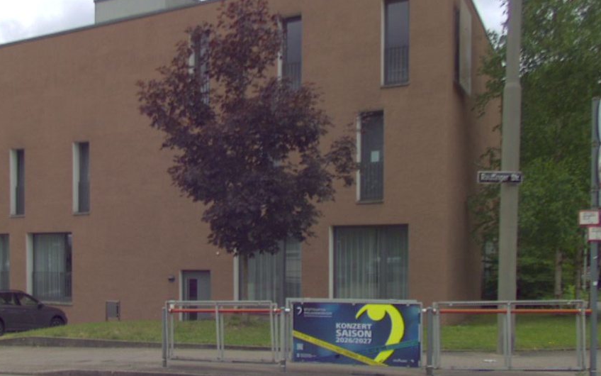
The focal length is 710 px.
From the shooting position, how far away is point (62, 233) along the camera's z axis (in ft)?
81.8

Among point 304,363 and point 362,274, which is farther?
point 362,274

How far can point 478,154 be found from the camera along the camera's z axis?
2673 centimetres

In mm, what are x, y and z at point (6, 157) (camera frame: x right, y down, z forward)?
(-11332, -1275, 26168)

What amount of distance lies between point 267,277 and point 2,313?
8.42 metres

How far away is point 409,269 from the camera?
2082cm

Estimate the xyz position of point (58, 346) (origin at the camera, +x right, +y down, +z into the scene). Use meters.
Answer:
(-5.74, 3.67, 16.05)

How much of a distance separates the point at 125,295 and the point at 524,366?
1622 cm

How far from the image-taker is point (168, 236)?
23.4 meters

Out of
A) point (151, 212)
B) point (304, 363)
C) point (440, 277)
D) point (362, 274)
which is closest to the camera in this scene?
point (304, 363)

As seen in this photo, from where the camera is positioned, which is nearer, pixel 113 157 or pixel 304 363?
pixel 304 363

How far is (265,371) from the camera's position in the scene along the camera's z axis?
10895mm

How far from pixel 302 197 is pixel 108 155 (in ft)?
34.9

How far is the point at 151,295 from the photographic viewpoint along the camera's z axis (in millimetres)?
23487

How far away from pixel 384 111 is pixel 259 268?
6.02 meters

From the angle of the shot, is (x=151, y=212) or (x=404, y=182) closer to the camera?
(x=404, y=182)

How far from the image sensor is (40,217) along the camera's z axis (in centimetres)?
2534

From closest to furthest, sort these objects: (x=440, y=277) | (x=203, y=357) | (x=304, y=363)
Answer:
(x=304, y=363), (x=203, y=357), (x=440, y=277)

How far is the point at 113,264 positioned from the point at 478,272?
41.6 ft

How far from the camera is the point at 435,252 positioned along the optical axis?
20.6 metres

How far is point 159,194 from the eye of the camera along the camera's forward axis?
23649 millimetres

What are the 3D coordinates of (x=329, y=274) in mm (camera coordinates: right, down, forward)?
(803, 2502, 21550)

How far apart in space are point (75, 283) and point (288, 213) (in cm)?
1199
